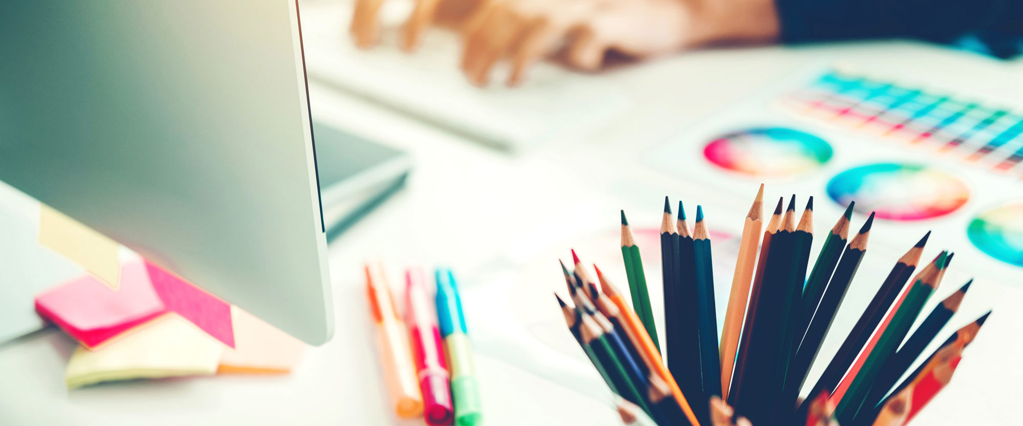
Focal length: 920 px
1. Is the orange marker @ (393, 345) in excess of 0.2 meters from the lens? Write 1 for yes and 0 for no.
1
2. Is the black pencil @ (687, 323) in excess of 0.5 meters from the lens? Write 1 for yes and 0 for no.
0
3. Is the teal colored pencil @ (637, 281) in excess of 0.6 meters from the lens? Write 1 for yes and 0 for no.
0
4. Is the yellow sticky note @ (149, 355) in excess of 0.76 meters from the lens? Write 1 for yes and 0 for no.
0
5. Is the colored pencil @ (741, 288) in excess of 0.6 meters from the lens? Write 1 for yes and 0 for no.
0
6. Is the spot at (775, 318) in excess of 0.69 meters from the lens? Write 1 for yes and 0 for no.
0
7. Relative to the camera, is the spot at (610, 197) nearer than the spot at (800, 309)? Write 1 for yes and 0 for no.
0
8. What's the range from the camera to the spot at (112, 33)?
Maybe 0.378 meters.
